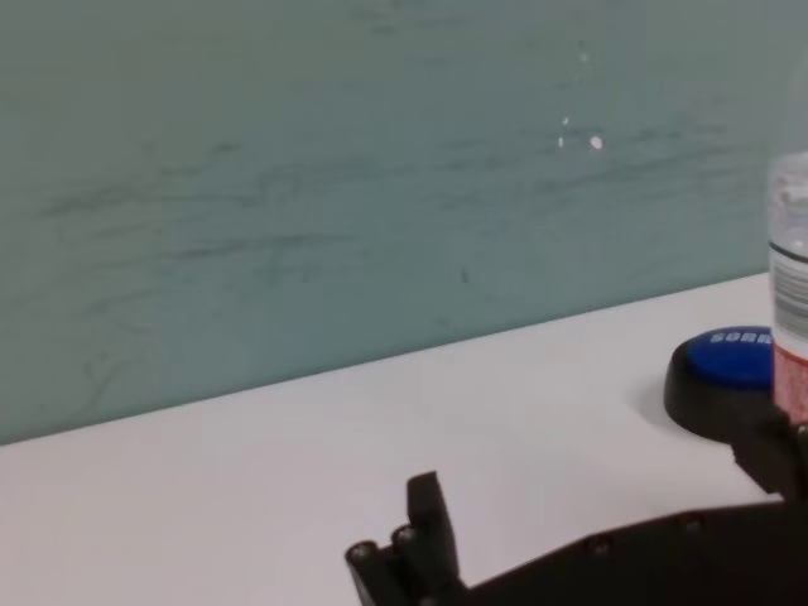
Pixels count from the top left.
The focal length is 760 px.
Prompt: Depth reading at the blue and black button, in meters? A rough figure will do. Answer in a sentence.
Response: The blue and black button appears at a camera distance of 0.38 m.

